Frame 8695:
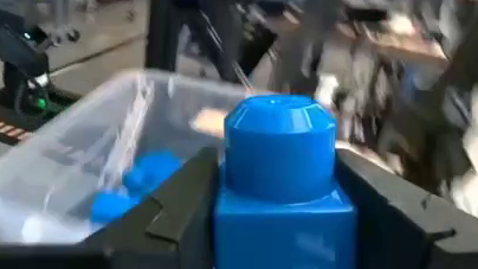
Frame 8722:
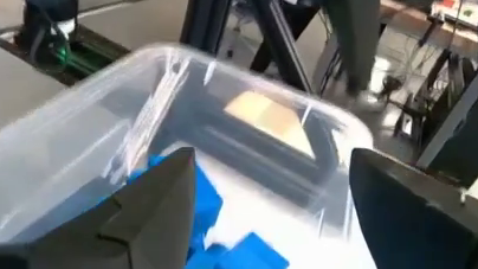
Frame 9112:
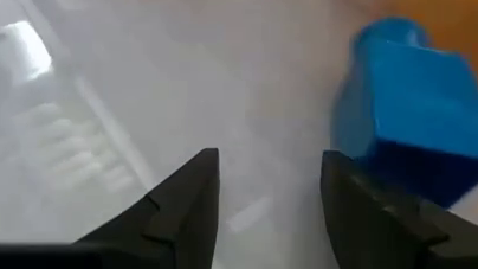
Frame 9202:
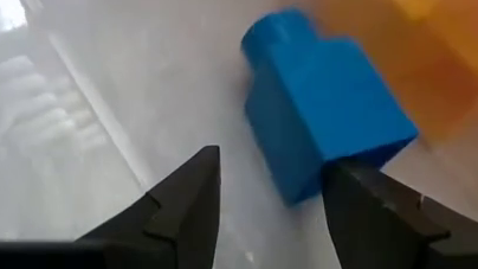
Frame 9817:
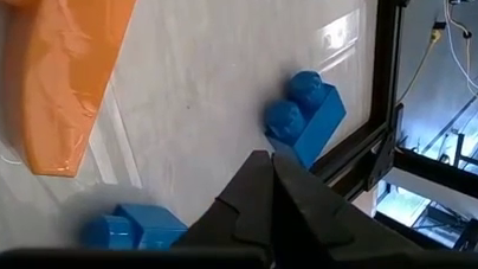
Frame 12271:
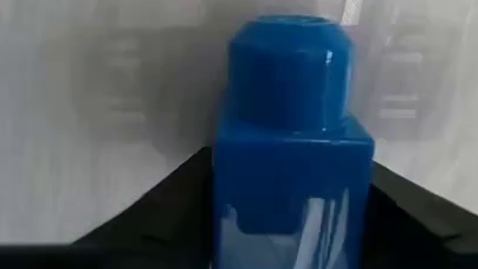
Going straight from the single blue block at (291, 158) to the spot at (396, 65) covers 4 centimetres.
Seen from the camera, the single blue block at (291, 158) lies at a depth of 7 centimetres.
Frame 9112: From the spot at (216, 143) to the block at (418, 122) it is 6 centimetres.
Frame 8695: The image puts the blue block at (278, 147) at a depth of 8 centimetres.
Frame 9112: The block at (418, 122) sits 9 centimetres from the camera.
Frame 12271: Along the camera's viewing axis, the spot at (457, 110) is 10 centimetres out.
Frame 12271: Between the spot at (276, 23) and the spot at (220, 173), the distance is 3 centimetres.
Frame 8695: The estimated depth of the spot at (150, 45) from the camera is 49 centimetres.
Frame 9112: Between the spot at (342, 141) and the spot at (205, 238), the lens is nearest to the spot at (205, 238).
